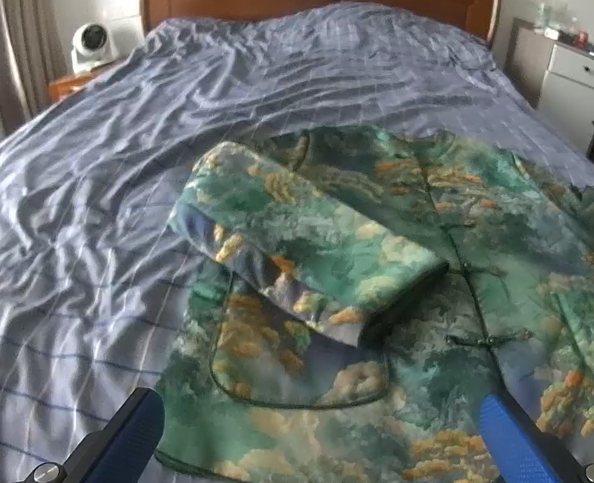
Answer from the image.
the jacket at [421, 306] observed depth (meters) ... 0.326
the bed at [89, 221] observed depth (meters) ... 0.473
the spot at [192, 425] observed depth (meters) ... 0.234
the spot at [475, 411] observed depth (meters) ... 0.242
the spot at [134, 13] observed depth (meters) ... 1.779
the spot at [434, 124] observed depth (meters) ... 0.777
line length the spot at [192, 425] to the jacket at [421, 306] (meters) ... 0.218
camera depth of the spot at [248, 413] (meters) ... 0.246
